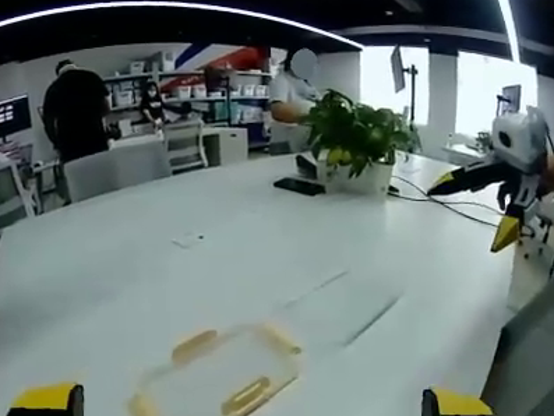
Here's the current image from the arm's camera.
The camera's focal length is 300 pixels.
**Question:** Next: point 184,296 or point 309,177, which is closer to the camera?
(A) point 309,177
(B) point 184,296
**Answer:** B

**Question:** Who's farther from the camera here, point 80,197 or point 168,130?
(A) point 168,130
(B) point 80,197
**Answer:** A

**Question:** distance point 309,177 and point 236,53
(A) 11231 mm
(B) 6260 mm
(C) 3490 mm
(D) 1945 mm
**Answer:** B

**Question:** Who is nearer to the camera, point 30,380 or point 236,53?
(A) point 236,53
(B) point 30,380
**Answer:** B

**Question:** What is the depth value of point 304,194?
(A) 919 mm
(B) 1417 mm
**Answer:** A

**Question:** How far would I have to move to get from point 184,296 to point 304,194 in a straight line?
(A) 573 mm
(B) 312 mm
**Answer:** A

